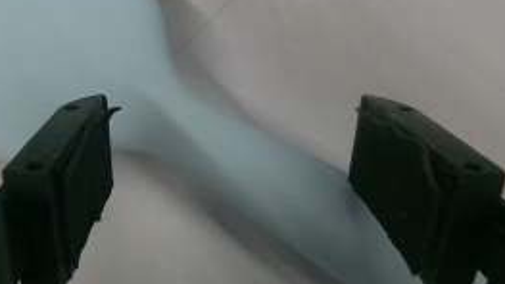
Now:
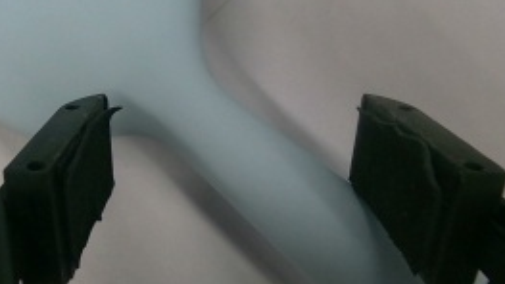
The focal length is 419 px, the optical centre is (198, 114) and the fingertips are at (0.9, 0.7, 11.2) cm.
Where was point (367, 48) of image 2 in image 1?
[325, 73]
